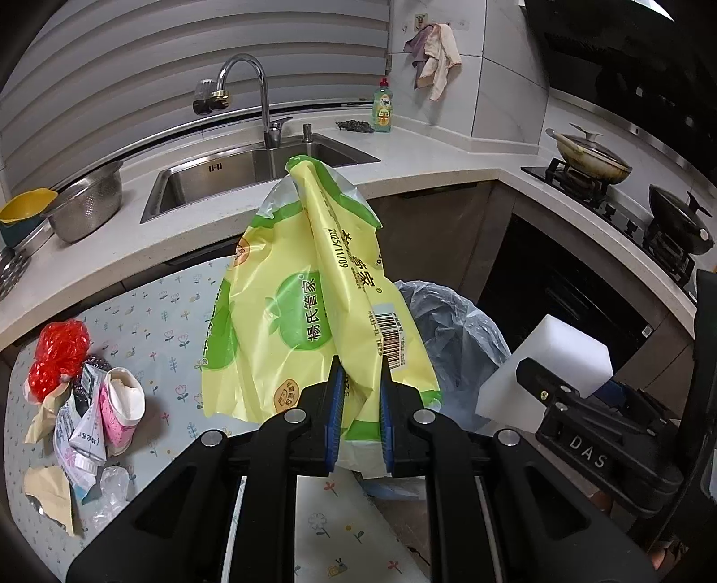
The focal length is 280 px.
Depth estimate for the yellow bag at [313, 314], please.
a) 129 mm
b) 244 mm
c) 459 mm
a
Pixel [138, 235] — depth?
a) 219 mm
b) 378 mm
b
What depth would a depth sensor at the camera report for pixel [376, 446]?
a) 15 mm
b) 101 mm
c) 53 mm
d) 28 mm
b
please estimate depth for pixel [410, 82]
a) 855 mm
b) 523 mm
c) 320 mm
a
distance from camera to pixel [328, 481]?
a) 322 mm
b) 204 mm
b
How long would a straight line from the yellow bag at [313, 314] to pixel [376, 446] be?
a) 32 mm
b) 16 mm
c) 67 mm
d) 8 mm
c
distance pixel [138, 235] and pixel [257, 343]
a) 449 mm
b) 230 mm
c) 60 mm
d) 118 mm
a
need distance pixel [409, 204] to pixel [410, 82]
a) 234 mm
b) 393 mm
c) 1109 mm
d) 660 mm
d
